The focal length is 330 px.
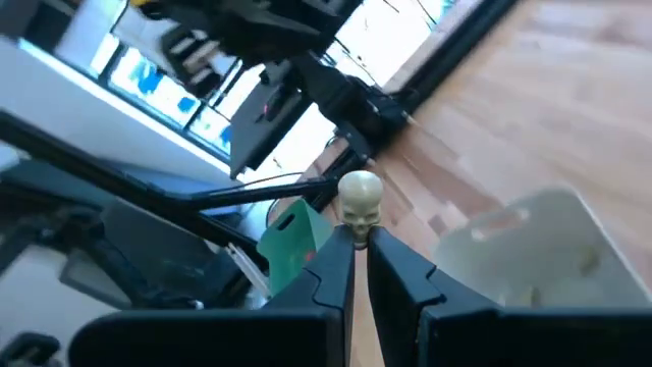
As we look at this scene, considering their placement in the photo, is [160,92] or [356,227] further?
[160,92]

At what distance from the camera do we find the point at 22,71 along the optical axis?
280.7 centimetres

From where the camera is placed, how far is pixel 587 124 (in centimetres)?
36.9

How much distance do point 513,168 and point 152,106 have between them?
11.739 feet

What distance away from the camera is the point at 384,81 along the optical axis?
0.774 m

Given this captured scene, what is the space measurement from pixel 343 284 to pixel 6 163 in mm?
3023

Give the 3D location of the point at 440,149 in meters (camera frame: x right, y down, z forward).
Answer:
(0.171, -0.054, 0.525)

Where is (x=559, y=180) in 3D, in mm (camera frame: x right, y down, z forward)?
(249, -3, 360)

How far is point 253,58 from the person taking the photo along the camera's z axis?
28.2 centimetres

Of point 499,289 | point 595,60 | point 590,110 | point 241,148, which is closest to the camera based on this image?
point 499,289

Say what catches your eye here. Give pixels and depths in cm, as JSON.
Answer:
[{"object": "small pale skull trinket", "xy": [359, 199], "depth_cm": 9.9}]

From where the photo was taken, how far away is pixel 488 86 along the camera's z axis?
0.516m

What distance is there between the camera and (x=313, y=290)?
64mm

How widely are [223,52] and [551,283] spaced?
0.365m

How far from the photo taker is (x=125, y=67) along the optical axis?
3.104m

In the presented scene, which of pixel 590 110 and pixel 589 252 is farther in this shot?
pixel 590 110

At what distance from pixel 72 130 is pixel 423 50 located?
3516 millimetres

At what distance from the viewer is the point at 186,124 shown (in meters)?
3.417
